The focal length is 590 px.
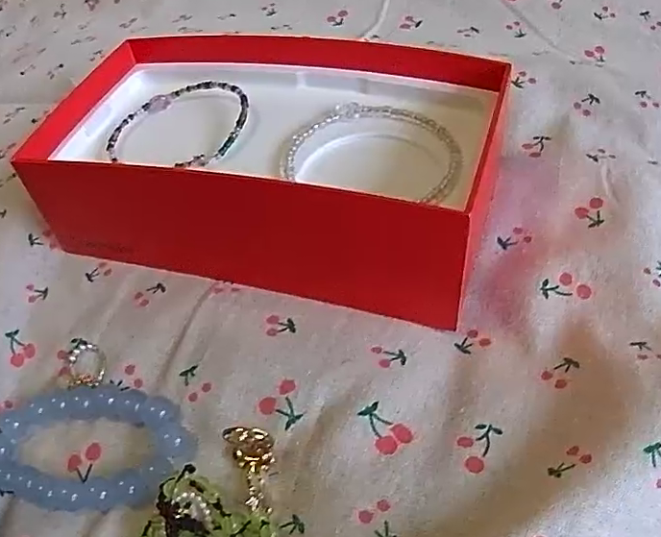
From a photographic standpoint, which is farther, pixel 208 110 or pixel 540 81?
pixel 540 81

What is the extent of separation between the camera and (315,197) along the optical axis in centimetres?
17.7

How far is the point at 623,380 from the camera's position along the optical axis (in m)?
0.17

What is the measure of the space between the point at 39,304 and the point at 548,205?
0.717ft

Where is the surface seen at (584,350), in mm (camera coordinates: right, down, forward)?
(86, 25, 187)

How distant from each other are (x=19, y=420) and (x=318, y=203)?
0.14 metres

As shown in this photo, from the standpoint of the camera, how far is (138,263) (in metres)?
0.24

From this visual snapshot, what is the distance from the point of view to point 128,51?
0.27m

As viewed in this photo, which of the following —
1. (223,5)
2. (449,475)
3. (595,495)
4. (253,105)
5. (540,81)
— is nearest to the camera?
(595,495)

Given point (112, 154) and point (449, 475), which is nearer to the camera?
point (449, 475)

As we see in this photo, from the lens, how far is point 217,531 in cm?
16.2

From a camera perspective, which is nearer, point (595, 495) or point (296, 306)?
point (595, 495)

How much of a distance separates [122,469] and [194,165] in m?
0.12

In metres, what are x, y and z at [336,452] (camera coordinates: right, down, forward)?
(0.002, 0.056, 0.174)

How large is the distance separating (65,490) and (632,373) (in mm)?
194

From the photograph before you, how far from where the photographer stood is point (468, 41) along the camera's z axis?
32.6 cm

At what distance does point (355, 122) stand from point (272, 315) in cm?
8.3

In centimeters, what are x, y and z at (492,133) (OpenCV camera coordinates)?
(5.2, -4.6, 18.6)

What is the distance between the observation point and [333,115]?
0.23 meters

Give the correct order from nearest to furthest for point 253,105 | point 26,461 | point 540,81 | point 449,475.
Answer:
point 449,475 → point 26,461 → point 253,105 → point 540,81

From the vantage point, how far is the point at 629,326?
7.47 inches

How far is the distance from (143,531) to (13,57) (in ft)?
1.36

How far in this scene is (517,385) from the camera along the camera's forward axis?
0.602 ft
